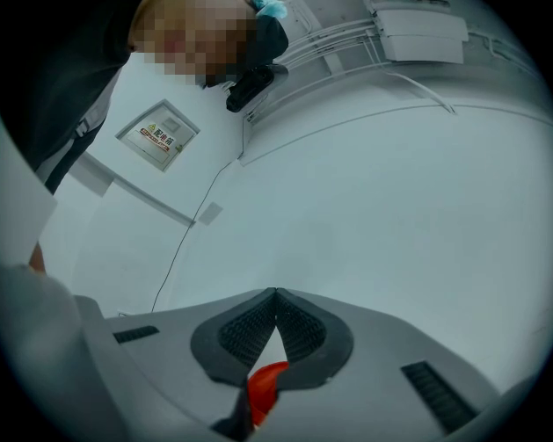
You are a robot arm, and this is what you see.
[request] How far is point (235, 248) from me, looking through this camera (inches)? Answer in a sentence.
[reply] The distance between the lens and point (235, 248) is 27 in.
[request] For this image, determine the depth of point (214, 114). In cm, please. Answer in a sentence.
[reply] From the lens, point (214, 114) is about 111 cm away.
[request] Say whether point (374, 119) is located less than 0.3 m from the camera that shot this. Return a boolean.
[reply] False
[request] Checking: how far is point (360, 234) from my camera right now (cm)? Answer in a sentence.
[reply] Point (360, 234) appears at a camera distance of 39 cm.
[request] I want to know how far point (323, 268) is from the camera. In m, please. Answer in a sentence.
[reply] Measured from the camera, point (323, 268) is 0.41 m away.
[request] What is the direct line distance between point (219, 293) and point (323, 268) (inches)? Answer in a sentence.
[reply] Point (323, 268) lies at a distance from point (219, 293) of about 21 in.
